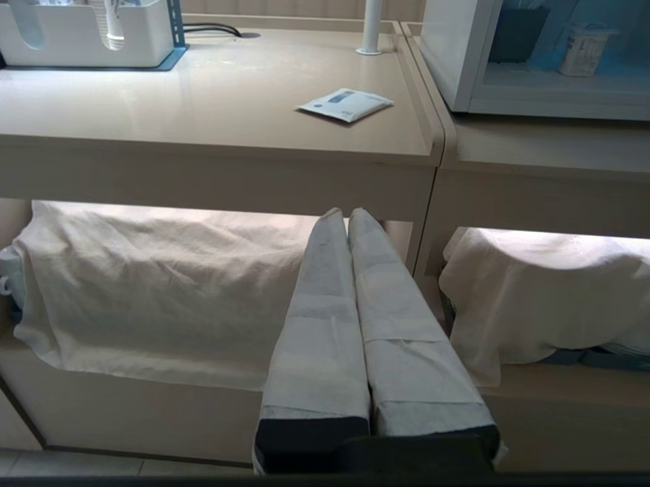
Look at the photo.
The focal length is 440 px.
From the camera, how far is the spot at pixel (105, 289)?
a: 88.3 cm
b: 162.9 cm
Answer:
a: 88.3 cm
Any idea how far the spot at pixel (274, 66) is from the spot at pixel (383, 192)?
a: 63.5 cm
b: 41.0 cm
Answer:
b: 41.0 cm
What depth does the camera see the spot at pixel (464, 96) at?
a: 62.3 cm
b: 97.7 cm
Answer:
a: 62.3 cm
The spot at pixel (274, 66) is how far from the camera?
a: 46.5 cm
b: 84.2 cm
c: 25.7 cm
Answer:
b: 84.2 cm
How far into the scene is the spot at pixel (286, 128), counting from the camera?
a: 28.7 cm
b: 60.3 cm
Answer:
b: 60.3 cm
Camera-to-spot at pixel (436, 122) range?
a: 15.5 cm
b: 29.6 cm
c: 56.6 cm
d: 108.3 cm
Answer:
c: 56.6 cm
